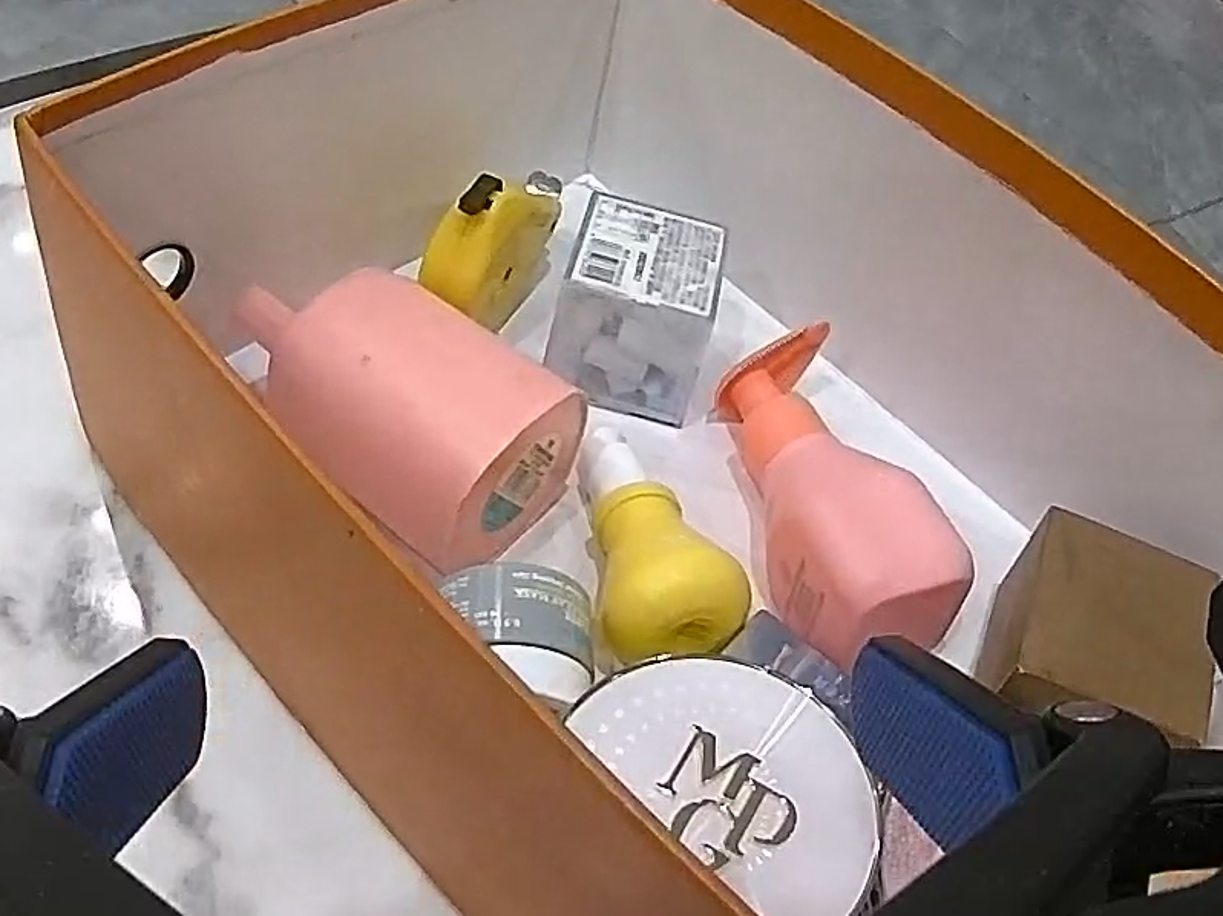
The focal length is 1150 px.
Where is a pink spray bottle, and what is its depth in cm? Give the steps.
Position in the image: (845, 509)
Opposite edges: (760, 553), (895, 465)
Size in pixels = √((895 − 760)² + (553 − 465)²) = 161 px
Actual size ≈ 4.3 cm
Distance = focal length × actual size / size in pixels = 1150 × 4.3 / 161 = 30.7 cm
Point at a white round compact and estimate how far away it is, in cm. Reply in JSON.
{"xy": [730, 815], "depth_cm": 21.9}
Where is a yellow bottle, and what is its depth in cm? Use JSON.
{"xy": [661, 570], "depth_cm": 28.0}
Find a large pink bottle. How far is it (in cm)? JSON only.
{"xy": [416, 414], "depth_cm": 27.7}
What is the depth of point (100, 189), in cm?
26.3
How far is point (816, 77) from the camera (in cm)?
32.6
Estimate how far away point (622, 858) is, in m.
0.159
